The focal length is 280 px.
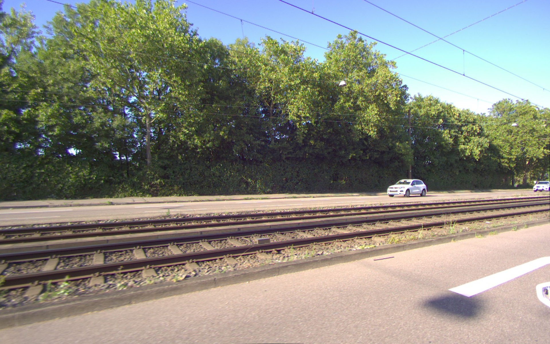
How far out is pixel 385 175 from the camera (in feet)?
136

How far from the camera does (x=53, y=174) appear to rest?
19.6 m

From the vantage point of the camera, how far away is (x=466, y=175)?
169 ft

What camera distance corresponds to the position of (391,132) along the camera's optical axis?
127 ft

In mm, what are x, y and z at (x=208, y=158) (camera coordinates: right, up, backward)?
(-7170, 1561, -29428)

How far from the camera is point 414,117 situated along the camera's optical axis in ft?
159

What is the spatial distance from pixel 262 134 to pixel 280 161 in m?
4.04

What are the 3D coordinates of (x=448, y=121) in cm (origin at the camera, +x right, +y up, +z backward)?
(2979, 882, -4893)

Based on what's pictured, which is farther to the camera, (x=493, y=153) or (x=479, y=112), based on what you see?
(x=479, y=112)

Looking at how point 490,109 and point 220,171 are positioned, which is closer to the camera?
point 220,171

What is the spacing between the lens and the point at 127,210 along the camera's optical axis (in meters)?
12.4

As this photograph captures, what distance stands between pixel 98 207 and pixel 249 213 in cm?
920

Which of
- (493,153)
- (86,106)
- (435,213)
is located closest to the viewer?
(435,213)

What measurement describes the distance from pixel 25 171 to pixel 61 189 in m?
2.22

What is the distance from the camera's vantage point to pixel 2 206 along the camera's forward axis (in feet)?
50.3

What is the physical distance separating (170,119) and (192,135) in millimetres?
3668

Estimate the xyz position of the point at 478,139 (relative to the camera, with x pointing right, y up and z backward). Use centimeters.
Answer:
(3535, 586, -4946)

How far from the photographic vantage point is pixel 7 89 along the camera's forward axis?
19869 millimetres

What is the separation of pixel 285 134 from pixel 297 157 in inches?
124

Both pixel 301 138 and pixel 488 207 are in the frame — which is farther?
pixel 301 138

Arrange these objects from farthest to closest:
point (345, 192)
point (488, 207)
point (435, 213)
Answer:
point (345, 192) > point (488, 207) > point (435, 213)

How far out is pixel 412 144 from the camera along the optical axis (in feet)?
148

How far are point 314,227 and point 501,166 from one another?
65.2m
